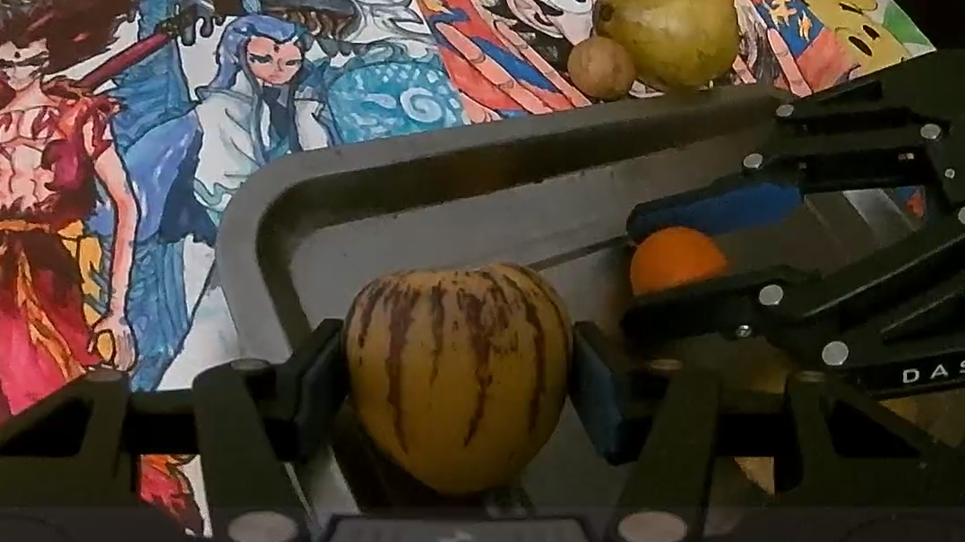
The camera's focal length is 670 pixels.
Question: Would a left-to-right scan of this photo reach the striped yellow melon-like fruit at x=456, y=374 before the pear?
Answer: yes

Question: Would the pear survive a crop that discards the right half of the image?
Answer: no

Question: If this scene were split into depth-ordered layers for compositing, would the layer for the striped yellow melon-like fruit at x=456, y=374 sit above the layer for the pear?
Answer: yes

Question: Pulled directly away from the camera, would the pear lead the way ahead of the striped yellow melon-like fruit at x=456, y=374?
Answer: yes

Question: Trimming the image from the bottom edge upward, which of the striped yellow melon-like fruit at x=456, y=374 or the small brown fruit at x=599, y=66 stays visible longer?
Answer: the small brown fruit

